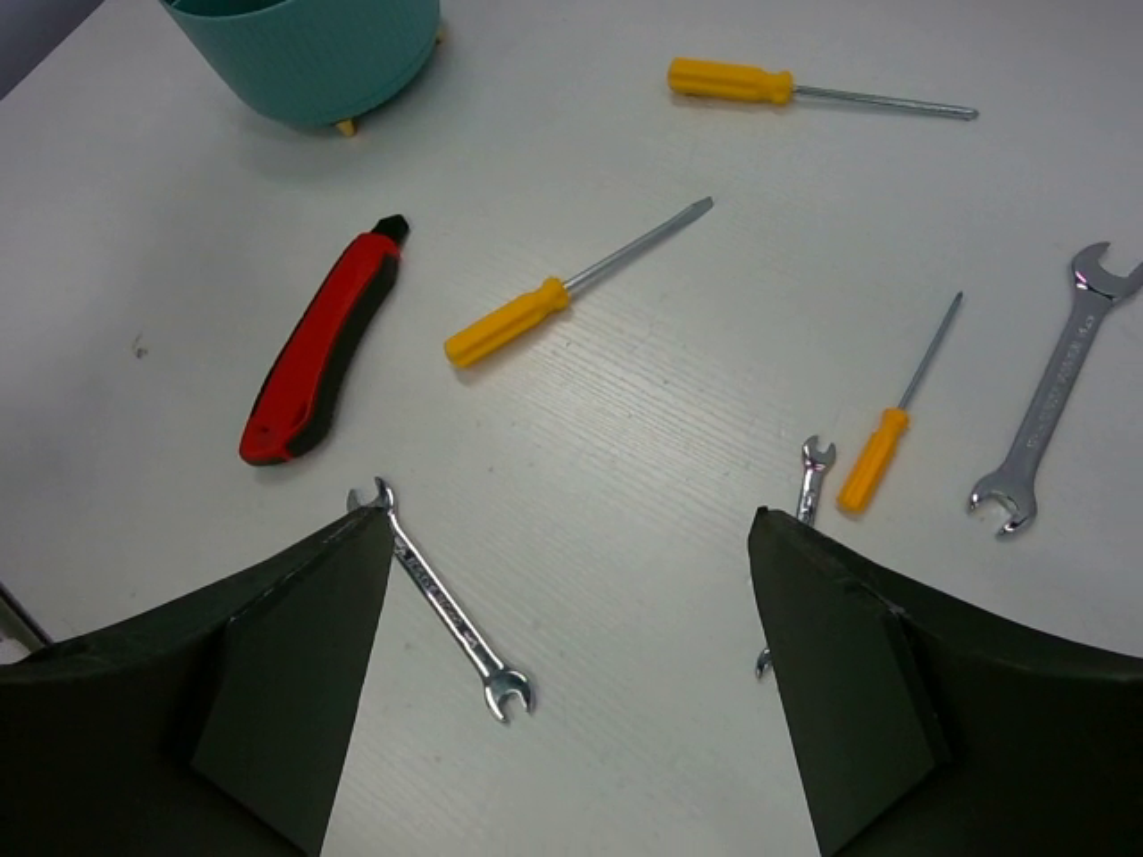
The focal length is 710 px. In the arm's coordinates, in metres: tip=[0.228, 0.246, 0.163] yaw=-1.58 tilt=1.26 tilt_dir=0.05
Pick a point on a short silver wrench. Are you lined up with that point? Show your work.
Short silver wrench: at (815, 459)
Where the gripper would land, going straight down: (642, 623)
Gap right in the picture ≈ 0.079 m
Gap up in the picture ≈ 0.068 m
Picture right, in the arm's axes = (cos(yaw), sin(yaw)) = (cos(-1.58), sin(-1.58)) = (-0.009, -1.000)
Picture up, in the arm's axes = (-sin(yaw), cos(yaw)) = (1.000, -0.009)
Move = gap right × picture right + gap up × picture up = 0.079 × (-0.009, -1.000) + 0.068 × (1.000, -0.009) = (0.067, -0.080) m
New position = tip + move = (0.228, 0.246) + (0.067, -0.080) = (0.295, 0.166) m
Distance to move = √(0.067² + (-0.080)²) = 0.104 m
Lined up (within 0.02 m)? 0.104 ≥ 0.02, so no
